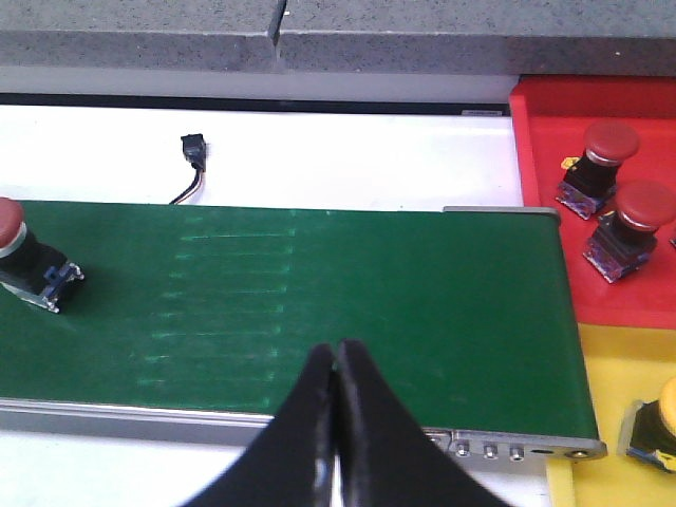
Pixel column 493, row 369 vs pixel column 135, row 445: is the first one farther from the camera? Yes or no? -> No
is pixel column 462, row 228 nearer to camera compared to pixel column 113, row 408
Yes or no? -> No
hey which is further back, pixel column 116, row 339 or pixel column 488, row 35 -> Pixel column 488, row 35
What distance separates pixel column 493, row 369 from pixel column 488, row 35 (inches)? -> 10.9 inches
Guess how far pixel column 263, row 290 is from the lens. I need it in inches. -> 13.2 inches
